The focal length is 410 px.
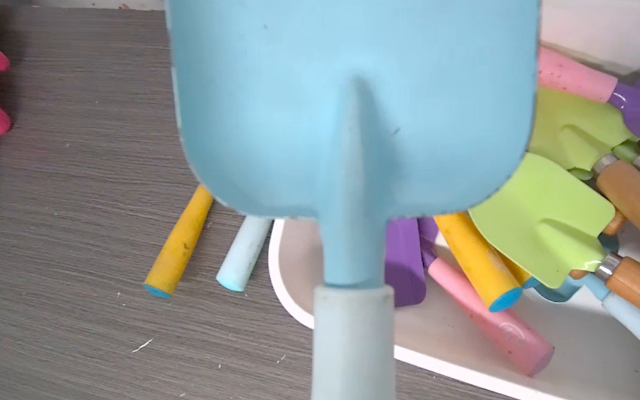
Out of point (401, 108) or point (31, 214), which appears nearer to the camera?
point (401, 108)

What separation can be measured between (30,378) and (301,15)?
1.586 feet

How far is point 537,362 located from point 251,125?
239 mm

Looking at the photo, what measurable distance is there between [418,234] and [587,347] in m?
0.145

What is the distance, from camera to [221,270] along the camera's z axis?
0.347 m

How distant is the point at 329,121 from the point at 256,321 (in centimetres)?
29.8

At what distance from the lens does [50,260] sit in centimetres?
45.7

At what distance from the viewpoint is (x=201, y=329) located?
0.376 meters

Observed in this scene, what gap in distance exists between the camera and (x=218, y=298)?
37.9 cm

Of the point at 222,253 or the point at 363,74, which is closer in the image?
the point at 363,74

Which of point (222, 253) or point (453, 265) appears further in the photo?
point (222, 253)

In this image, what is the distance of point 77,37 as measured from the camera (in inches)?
20.96

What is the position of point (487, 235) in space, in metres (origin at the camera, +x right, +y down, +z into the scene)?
(0.114, 0.023, 0.263)

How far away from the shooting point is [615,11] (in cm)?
27.0

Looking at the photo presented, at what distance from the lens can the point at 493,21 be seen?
3.56 inches

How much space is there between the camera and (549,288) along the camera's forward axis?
0.266 metres

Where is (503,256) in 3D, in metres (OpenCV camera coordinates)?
(0.126, 0.037, 0.264)

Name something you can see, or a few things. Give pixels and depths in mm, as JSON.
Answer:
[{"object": "light-blue plastic shovel", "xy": [352, 79], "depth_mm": 94}]
